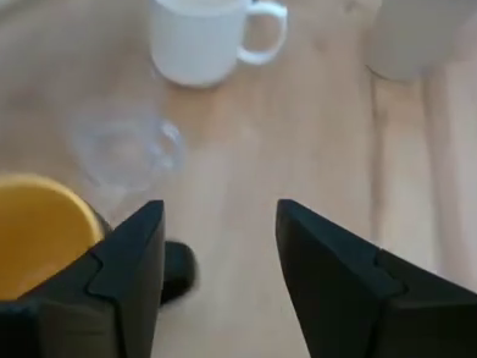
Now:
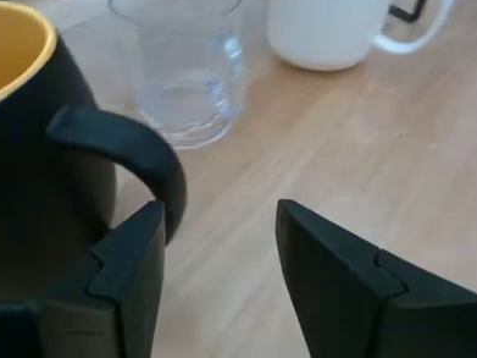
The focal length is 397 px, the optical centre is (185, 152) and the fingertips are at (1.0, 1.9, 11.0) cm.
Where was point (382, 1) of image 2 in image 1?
[240, 33]
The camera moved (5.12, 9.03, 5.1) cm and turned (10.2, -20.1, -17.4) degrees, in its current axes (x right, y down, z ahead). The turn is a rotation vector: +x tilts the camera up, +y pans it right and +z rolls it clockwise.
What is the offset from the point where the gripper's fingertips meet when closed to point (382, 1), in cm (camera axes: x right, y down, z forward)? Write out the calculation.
Match in image 1: (240, 33)
Lens distortion: small
Corrected for the turn = (240, 33) rotated by (-10.2, 20.1, 17.4) degrees = (417, 142)
Parallax in y = 142 − 1 = 141 px
Pixels from centre = 142 − 152 = -10 px
Depth = (focal length × move down − pixels from centre × move ahead) / parallax = (397 × 9.03 − (-10) × 5.1) / 141 = (3584.91 − (-51)) / 141 = 3635.91 / 141 = 25.8 cm
Right of the camera ≈ 13.0 cm
Down from the camera ≈ -9.9 cm
Offset = (right, down, depth) − fingertips = (13.0, -9.9, 25.8) − (1.0, 1.9, 11.0) = (12.0, -11.8, 14.8) cm
Would closing now pinch that exact spot? no
